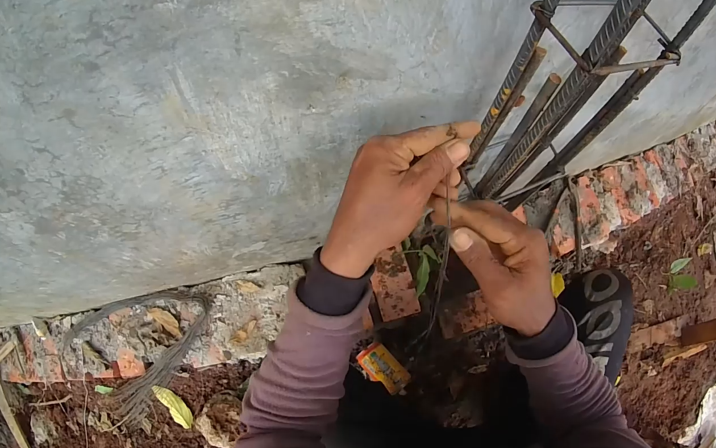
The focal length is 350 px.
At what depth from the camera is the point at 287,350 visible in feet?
0.93

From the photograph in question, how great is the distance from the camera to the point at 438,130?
0.26 metres

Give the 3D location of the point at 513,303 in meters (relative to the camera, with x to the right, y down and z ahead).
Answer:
(0.121, 0.064, 0.251)

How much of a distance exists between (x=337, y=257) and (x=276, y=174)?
0.474 feet

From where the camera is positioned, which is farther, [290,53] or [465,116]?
[465,116]

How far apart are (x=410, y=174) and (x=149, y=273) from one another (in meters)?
0.49

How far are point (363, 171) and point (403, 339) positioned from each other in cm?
61.0

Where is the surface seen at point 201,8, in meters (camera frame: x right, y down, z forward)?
(-0.087, -0.115, 0.150)

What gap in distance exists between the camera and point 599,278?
0.40 meters

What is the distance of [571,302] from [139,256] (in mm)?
616

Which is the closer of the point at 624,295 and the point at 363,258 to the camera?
the point at 363,258

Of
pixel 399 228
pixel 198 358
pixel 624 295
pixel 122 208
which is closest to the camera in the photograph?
pixel 399 228

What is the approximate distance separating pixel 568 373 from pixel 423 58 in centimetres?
31.7

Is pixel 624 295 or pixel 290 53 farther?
pixel 624 295

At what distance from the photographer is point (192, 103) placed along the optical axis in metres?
0.22

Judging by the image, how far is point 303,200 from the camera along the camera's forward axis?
439 mm

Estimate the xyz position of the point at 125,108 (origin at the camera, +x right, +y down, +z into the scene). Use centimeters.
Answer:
(-16.3, -7.7, 19.4)

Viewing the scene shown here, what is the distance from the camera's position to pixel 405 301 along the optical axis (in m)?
0.68

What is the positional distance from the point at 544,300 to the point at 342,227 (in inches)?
6.86

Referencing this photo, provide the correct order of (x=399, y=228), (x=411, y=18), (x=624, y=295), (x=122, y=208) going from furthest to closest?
(x=624, y=295) > (x=122, y=208) > (x=399, y=228) > (x=411, y=18)

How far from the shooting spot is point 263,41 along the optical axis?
19.0 cm

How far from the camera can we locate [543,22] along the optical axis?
17.4 cm

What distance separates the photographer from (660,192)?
28.61 inches
